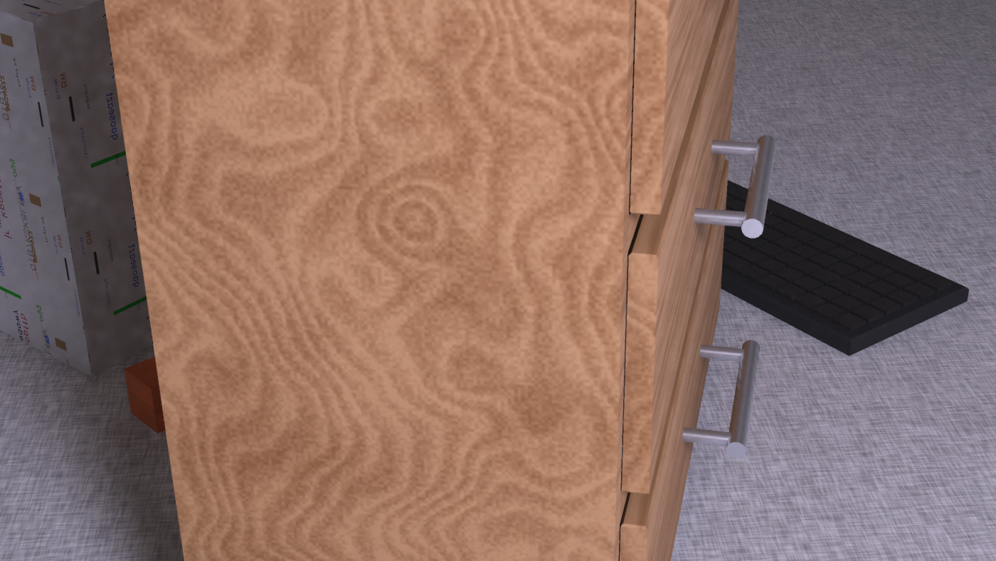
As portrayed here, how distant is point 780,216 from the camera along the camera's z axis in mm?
1203

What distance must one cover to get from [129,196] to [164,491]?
0.716 ft

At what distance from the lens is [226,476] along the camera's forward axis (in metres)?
0.664

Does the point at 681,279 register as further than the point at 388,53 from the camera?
Yes

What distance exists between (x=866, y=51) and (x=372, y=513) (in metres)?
1.118

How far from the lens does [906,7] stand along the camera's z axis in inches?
68.84

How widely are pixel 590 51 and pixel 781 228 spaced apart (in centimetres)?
68.0

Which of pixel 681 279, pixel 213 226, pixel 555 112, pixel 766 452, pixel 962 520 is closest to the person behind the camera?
pixel 555 112

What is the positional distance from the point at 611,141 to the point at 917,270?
63.3 cm

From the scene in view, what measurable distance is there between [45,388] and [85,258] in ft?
0.322

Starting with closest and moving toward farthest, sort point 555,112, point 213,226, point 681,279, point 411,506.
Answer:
point 555,112 → point 213,226 → point 411,506 → point 681,279

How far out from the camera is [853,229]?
3.998 feet

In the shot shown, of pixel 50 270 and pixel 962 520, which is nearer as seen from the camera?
pixel 962 520

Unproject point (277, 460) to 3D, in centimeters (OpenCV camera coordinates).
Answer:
(-9.8, 8.0, 65.3)

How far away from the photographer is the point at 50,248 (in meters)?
0.997

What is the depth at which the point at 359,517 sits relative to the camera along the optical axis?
25.91 inches

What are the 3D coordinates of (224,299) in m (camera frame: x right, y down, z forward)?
(-0.115, 0.008, 0.620)

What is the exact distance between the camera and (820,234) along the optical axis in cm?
117.3

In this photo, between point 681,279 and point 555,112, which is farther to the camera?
point 681,279

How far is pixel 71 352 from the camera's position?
3.388ft

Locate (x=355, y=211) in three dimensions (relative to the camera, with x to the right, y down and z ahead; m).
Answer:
(-0.057, -0.027, 0.586)

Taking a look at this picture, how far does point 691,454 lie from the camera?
3.064 ft

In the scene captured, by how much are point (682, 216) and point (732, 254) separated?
0.469m
